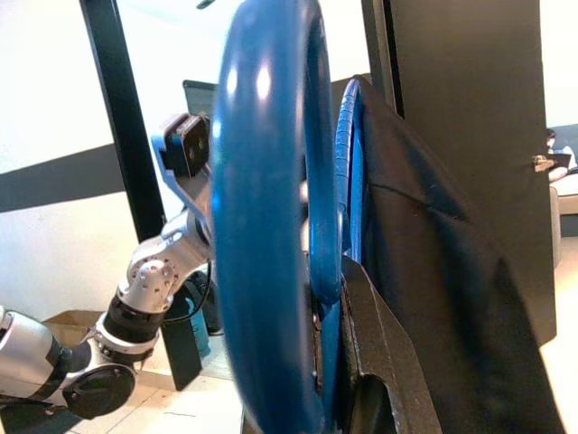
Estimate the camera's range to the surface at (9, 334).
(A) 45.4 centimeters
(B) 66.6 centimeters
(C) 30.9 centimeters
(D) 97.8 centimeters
C

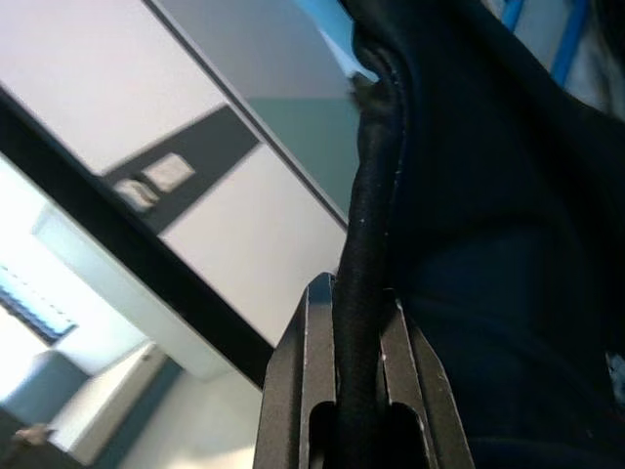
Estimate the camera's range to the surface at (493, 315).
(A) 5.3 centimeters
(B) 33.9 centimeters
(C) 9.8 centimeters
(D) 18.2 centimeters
C

